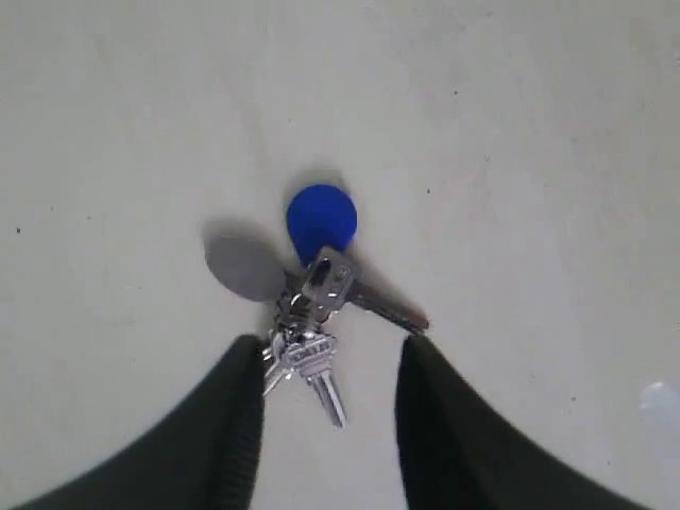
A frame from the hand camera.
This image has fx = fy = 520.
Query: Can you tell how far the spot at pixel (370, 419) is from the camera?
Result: 24.0 cm
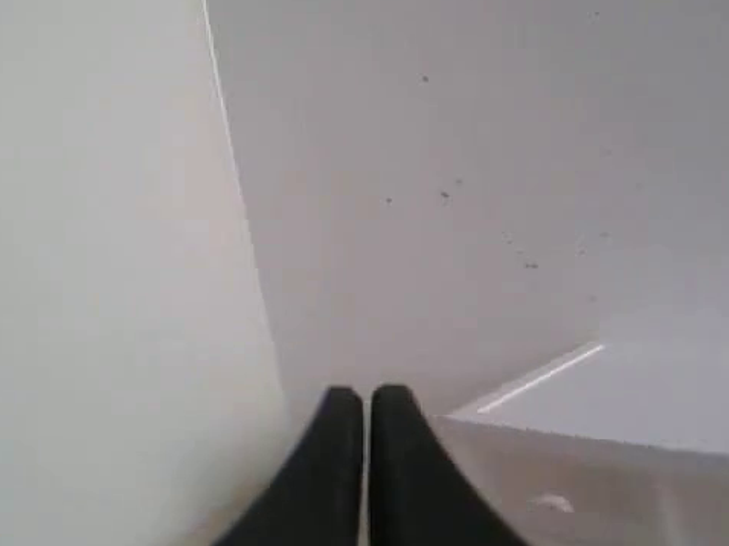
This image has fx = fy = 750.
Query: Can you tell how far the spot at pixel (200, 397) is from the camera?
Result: 103.7 cm
